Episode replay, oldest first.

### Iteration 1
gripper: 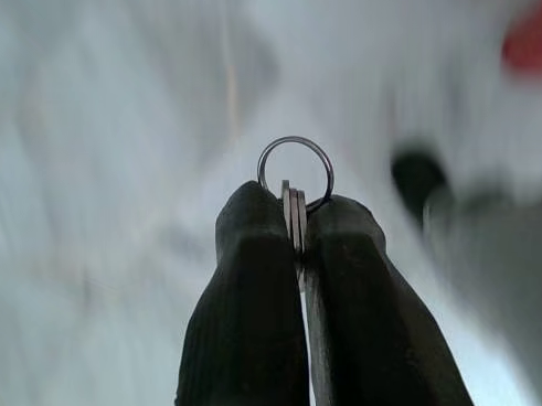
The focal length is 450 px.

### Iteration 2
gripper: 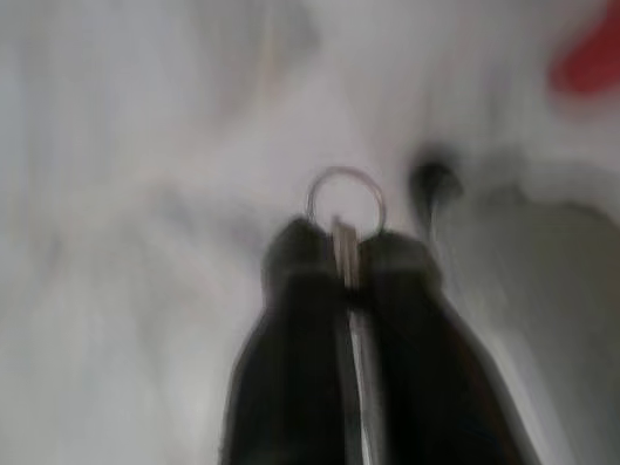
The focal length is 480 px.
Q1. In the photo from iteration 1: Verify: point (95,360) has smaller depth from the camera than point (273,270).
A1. no

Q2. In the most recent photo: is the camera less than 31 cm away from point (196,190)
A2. no

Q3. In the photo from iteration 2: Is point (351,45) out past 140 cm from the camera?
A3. no

